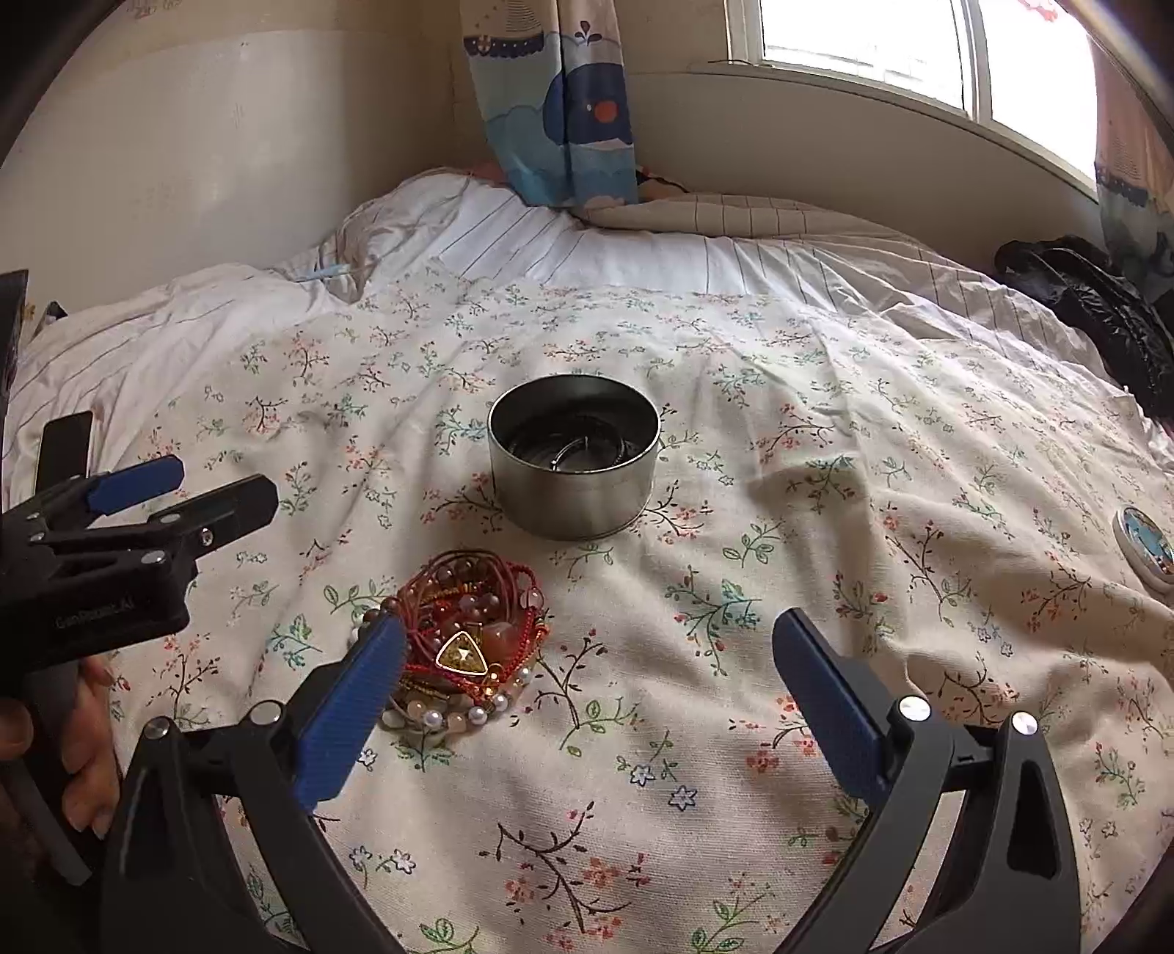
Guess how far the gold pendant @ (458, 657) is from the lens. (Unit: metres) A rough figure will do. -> About 0.18 metres from the camera.
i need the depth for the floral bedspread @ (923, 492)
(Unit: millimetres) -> It's 224 millimetres away.
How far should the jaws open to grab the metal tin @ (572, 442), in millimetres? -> 89 millimetres or so.
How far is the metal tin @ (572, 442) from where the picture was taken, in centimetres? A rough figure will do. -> Depth: 30 centimetres.
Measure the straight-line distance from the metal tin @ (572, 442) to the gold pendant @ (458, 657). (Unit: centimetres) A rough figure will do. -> Best guess: 17 centimetres.
